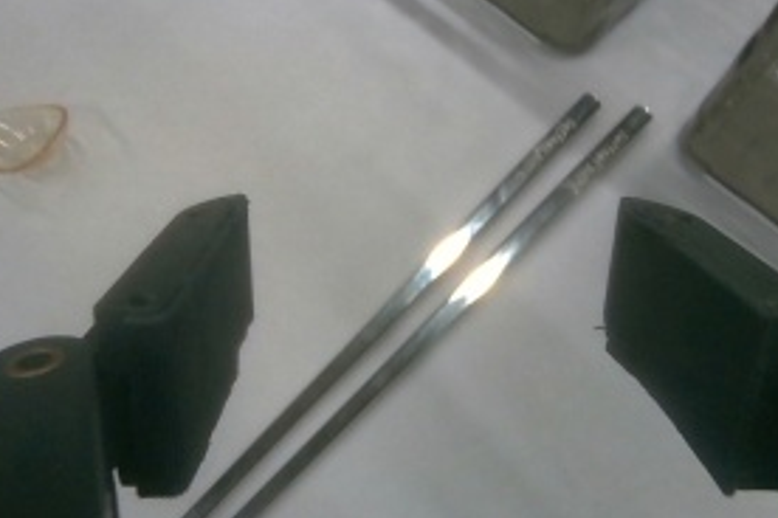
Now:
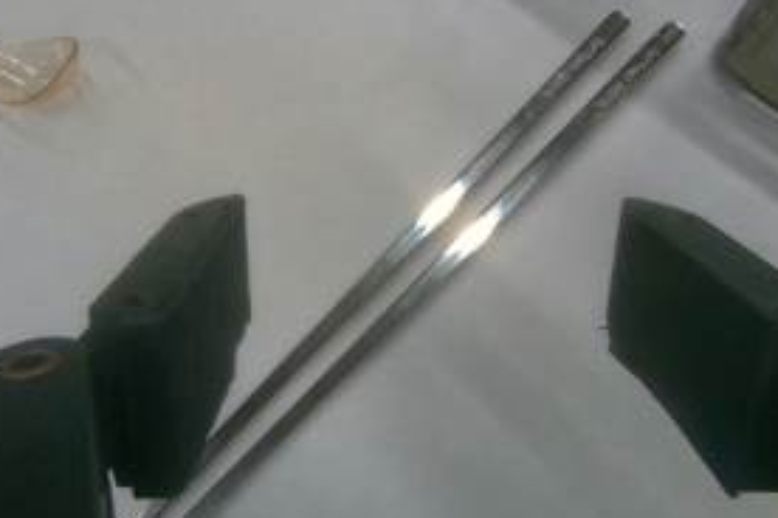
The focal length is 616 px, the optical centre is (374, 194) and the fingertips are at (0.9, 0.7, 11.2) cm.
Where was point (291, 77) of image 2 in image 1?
[276, 147]
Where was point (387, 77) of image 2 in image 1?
[369, 150]
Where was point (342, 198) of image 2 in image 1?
[329, 264]
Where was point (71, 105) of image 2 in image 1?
[60, 171]
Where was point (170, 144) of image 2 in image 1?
[156, 213]
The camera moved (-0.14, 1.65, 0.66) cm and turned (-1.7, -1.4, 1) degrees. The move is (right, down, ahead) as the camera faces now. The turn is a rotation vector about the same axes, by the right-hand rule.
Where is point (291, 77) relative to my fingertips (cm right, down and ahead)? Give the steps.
Same point in image 1: (276, 147)
Lens distortion: small
Without the rotation = (276, 147) rotated by (1.7, 1.4, -1) degrees = (290, 130)
Parallax in y = 130 - 77 = 53 px
Pixels from centre = 130 - 194 = -64 px
Depth = (focal length * move down - pixels from centre * move ahead) / parallax = (616 * 1.65 - (-64) * 0.66) / 53 = (1016.4 - (-42.24)) / 53 = 1058.64 / 53 = 20.0 cm
Right of the camera = (x - centre x) * depth / focal length = (291 - 374) * 20.0 / 616 = -2.7 cm
Down from the camera = (y - centre y) * depth / focal length = (77 - 194) * 20.0 / 616 = -3.8 cm
From the fingertips = (right, down, depth) - fingertips = (-2.7, -3.8, 20.0) - (0.9, 0.7, 11.2) = (-3.6, -4.5, 8.8) cm
Is that point where the fingertips would close? no
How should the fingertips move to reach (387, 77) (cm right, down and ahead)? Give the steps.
Same point in image 1: (369, 150)
Lens distortion: small
Without the rotation = (369, 150) rotated by (1.7, 1.4, -1) degrees = (383, 132)
Parallax in y = 132 - 77 = 55 px
Pixels from centre = 132 - 194 = -62 px
Depth = (focal length * move down - pixels from centre * move ahead) / parallax = (616 * 1.65 - (-62) * 0.66) / 55 = (1016.4 - (-40.92)) / 55 = 1057.32 / 55 = 19.2 cm
Right of the camera = (x - centre x) * depth / focal length = (387 - 374) * 19.2 / 616 = 0.4 cm
Down from the camera = (y - centre y) * depth / focal length = (77 - 194) * 19.2 / 616 = -3.6 cm
From the fingertips = (right, down, depth) - fingertips = (0.4, -3.6, 19.2) - (0.9, 0.7, 11.2) = (-0.5, -4.3, 8.0) cm
Is that point where the fingertips would close? no
